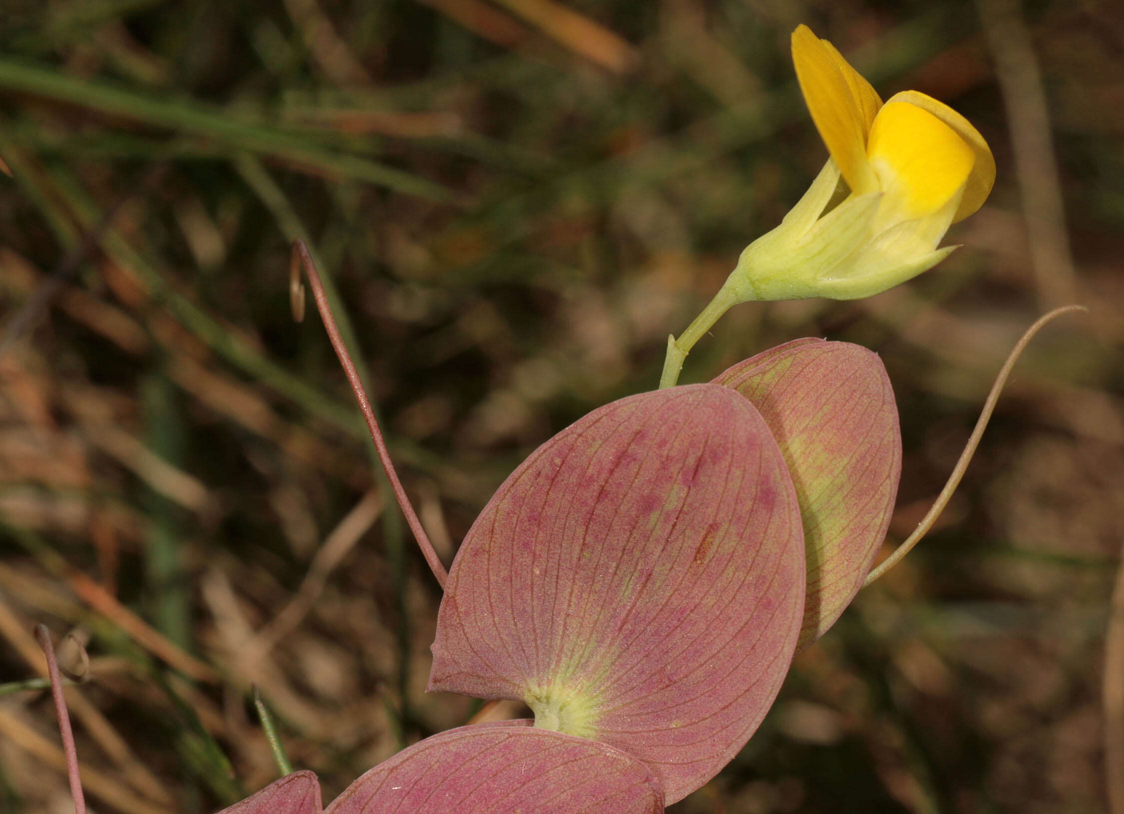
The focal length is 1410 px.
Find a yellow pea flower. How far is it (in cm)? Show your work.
Position in the image: (859, 197)
Edge pixels: (670, 386), (943, 106)
Apparent size = sqrt((943 - 670)^2 + (386 - 106)^2) = 391 px
Actual size: about 1.7 cm
Depth = focal length * actual size / apparent size = 1410 * 1.7 / 391 = 6.1 cm
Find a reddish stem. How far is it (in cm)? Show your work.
Position in the image: (364, 403)
Edge pixels: (293, 244), (442, 588)
Apparent size = sqrt((442 - 293)^2 + (588 - 244)^2) = 375 px
Actual size: about 1.7 cm
Depth = focal length * actual size / apparent size = 1410 * 1.7 / 375 = 6.4 cm
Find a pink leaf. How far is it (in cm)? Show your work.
Position in the image: (635, 583)
Edge pixels: (544, 725), (750, 405)
Apparent size = sqrt((750 - 544)^2 + (725 - 405)^2) = 381 px
Actual size: about 1.6 cm
Depth = focal length * actual size / apparent size = 1410 * 1.6 / 381 = 5.9 cm
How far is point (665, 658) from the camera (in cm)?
6.1
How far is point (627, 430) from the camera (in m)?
0.059
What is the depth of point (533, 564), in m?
0.061
